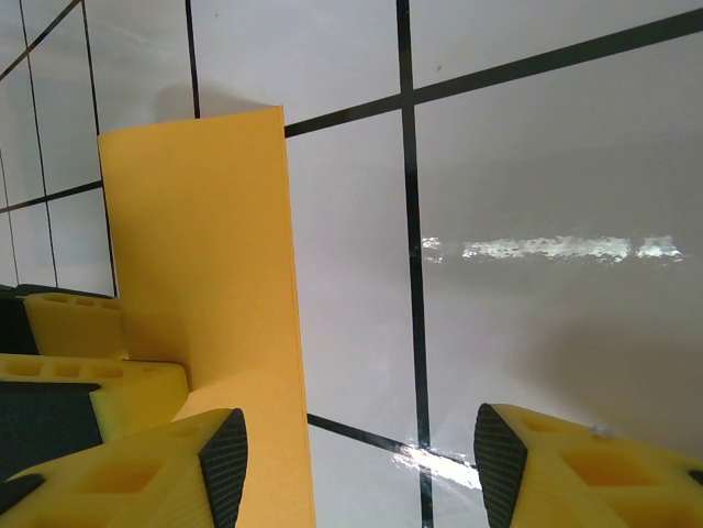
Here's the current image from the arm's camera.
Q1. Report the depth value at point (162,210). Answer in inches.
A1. 7 inches

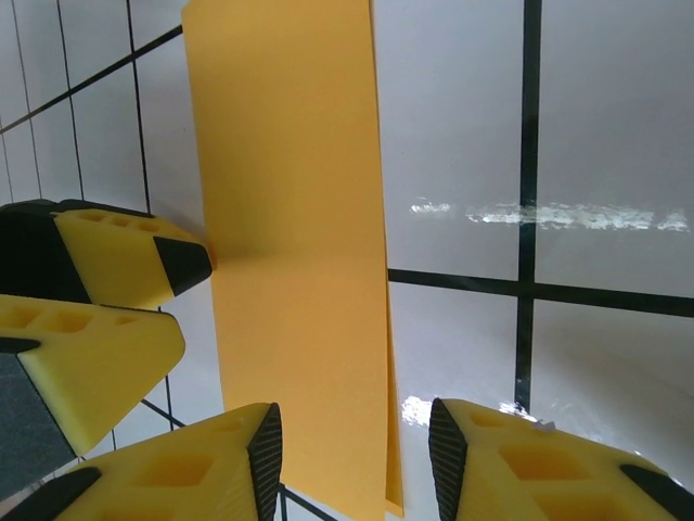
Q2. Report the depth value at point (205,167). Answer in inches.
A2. 7 inches

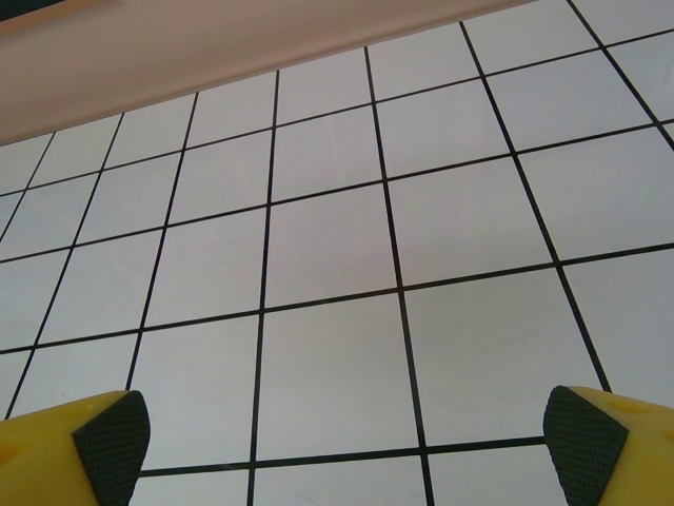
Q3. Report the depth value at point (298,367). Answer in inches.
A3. 11 inches

